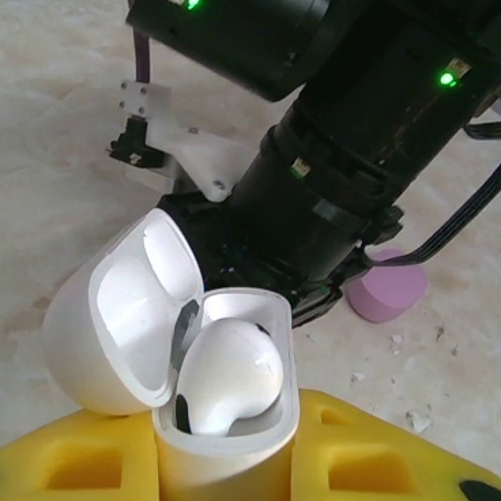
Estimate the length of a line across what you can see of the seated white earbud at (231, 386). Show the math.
Actual size: about 1.4 cm
Opposite edges: (198, 333), (250, 417)
Size in the image = sqrt((250 - 198)^2 + (417 - 333)^2) = 99 px
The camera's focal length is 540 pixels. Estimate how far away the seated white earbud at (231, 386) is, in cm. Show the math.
Depth = focal length * actual size / size in the image = 540 * 1.4 / 99 = 7.6 cm
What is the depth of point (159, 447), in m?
0.07
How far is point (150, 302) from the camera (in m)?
0.09
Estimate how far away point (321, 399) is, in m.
0.08
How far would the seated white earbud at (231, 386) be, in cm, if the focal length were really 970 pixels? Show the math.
Depth = focal length * actual size / size in the image = 970 * 1.4 / 99 = 13.7 cm
